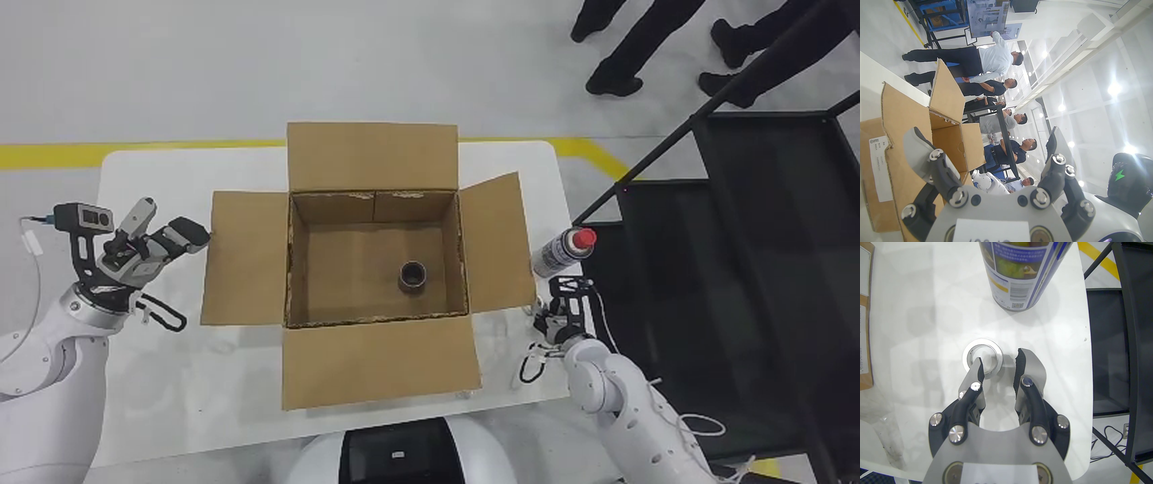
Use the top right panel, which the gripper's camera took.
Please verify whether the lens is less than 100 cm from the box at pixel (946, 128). Yes
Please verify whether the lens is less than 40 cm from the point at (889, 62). No
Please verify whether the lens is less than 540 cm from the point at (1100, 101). Yes
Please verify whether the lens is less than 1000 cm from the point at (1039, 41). Yes
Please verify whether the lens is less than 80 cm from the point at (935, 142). Yes
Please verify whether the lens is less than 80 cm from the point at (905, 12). No
